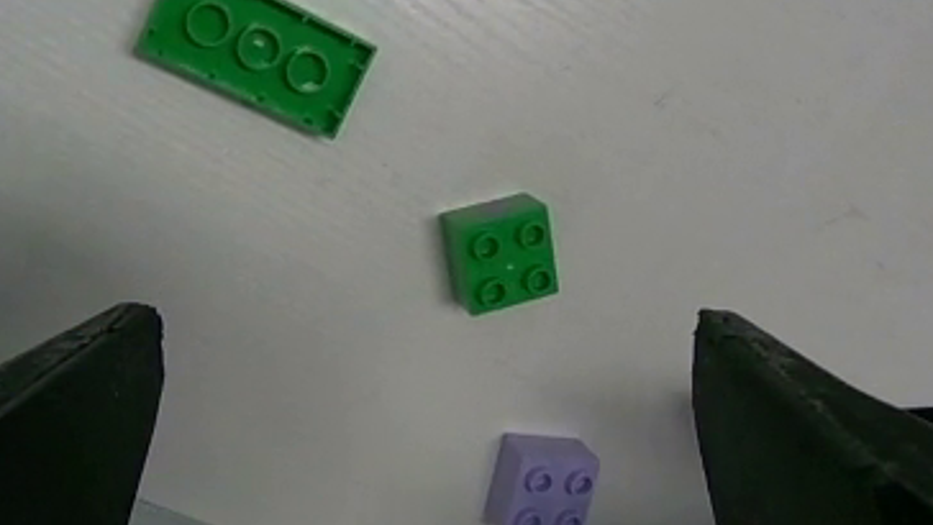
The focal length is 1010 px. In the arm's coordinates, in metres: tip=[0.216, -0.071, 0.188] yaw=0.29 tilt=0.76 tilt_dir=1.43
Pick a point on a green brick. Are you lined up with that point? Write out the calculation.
Green brick: at (216, 29)
Spot straight below the gripper: (232, 157)
Offset right in the image ~ -0.004 m
Offset up in the image ~ 0.040 m
Image right, in the arm's axes = (cos(yaw), sin(yaw)) = (cos(0.29), sin(0.29)) = (0.958, 0.286)
Image up, in the arm's axes = (-sin(yaw), cos(yaw)) = (-0.286, 0.958)
Move = offset right * image right + offset up * image up = -0.004 * (0.958, 0.286) + 0.040 * (-0.286, 0.958) = (-0.015, 0.037) m
Target = tip + move = (0.216, -0.071) + (-0.015, 0.037) = (0.201, -0.034) m
Distance to move = sqrt((-0.015)**2 + 0.037**2) = 0.040 m
Lined up (within 0.02 m)? 0.040 >= 0.02, so no
